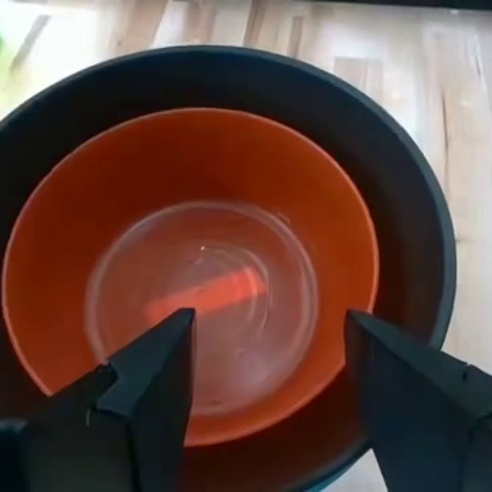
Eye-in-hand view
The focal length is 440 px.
[INFO] the red bowl seen at (x=187, y=260) along-axis offset from the fingertips: 6.8 centimeters
[INFO] the red bowl seen at (x=187, y=260) sideways distance from gripper: left by 2.7 centimeters
